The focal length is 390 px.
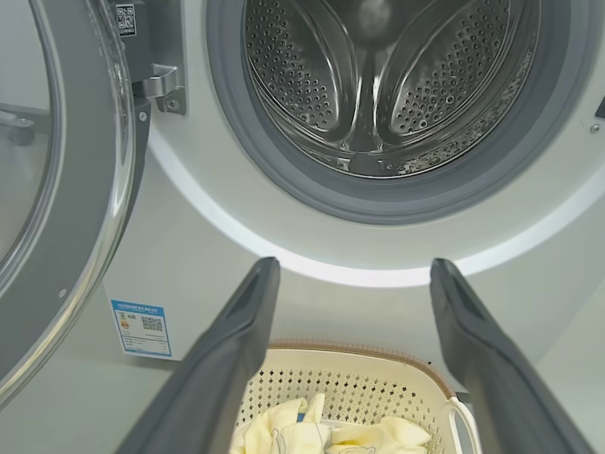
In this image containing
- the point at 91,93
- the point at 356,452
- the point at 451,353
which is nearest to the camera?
the point at 451,353

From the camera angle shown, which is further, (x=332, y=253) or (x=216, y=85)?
(x=332, y=253)

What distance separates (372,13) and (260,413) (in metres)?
0.592

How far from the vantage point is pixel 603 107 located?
316mm

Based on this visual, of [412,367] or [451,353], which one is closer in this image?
[451,353]

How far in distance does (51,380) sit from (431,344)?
0.503m

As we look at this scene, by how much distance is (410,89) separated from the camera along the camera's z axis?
640 mm

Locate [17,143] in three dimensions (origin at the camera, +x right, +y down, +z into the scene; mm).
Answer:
(-157, -46, 233)

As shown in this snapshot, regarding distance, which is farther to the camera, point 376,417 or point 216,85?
point 376,417

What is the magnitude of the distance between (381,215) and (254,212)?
13.4 centimetres

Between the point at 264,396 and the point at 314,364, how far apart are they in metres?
0.076

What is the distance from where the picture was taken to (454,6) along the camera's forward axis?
1.854 ft

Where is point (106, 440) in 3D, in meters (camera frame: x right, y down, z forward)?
(-0.234, 0.257, 0.507)

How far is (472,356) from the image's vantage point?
74mm

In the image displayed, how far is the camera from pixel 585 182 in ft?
1.164

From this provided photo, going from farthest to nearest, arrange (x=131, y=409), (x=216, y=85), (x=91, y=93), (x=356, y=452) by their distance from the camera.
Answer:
(x=131, y=409)
(x=356, y=452)
(x=216, y=85)
(x=91, y=93)

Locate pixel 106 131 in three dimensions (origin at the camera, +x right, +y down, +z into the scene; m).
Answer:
(-0.103, -0.051, 0.219)

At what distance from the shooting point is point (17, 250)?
0.251 m

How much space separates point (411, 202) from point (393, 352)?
22.0 cm

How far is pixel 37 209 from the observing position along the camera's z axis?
0.828ft

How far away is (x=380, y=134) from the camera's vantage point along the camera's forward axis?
26.92 inches

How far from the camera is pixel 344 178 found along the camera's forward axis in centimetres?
41.6

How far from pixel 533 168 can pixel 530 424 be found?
370mm
